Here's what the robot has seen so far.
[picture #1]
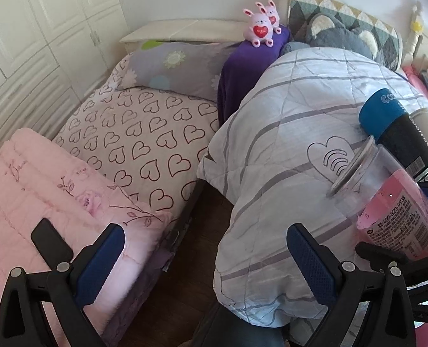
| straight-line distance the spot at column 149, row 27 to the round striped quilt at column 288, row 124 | 157 centimeters |
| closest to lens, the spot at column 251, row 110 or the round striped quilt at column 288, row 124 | the round striped quilt at column 288, row 124 |
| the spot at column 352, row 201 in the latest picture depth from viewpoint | 15 centimeters |
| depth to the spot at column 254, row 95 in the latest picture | 25 centimeters |
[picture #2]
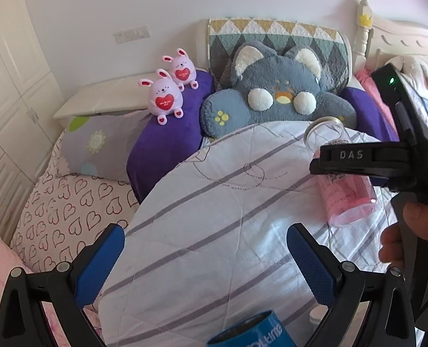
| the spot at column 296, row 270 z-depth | 18 centimeters |
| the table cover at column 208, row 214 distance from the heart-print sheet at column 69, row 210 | 86 centimeters |
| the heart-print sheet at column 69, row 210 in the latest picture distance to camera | 74 centimeters |
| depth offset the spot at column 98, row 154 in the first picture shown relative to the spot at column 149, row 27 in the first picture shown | -40 centimeters |
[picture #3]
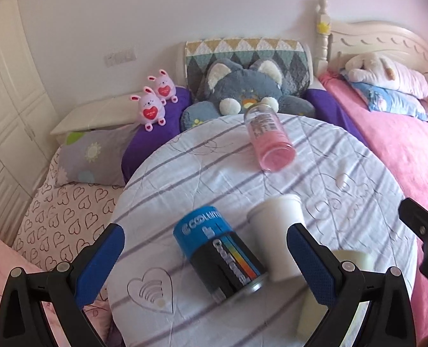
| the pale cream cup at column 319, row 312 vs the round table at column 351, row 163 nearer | the pale cream cup |
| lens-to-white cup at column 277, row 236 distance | 20 centimeters |
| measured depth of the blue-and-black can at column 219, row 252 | 19 centimeters |
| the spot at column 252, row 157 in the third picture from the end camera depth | 22 centimeters |
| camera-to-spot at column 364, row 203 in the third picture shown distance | 26 centimeters |
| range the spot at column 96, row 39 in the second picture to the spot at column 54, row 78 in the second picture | 68 centimeters |
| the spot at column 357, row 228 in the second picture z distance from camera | 19 centimeters |
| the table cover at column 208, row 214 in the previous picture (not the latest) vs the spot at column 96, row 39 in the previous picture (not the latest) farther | the spot at column 96, row 39 in the previous picture (not the latest) |
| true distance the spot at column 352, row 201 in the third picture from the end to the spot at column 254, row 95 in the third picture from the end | 18 centimeters |
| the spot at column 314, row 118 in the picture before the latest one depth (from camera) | 68 centimeters |
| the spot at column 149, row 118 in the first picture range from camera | 83 centimeters |
